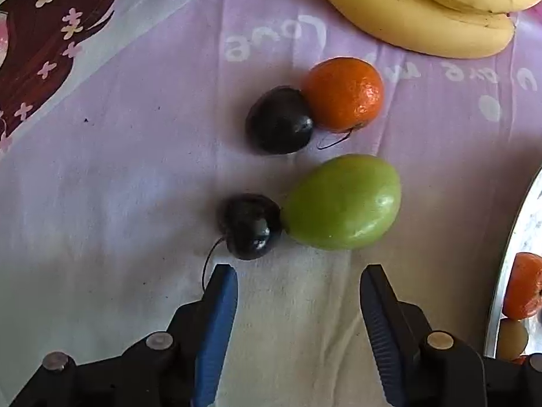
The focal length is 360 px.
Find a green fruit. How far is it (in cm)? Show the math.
Pixel: (347, 202)
Opposite edges: (341, 156), (341, 249)
Size in the image = 249 - 156 = 93 px
True size ≈ 3.7 cm
Distance = focal length · true size / size in the image = 360 · 3.7 / 93 = 14.3 cm
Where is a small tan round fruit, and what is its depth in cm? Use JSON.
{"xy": [511, 335], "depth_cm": 15.5}
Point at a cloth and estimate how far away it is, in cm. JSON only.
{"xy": [41, 102], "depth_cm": 13.9}
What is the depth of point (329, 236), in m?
0.137
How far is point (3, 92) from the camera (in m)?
0.135
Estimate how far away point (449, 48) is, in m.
0.187
